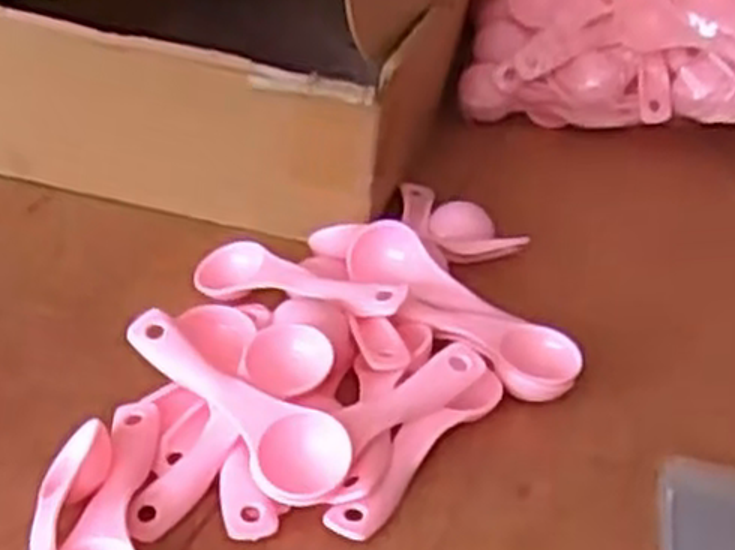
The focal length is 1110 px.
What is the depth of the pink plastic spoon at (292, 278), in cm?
50.8
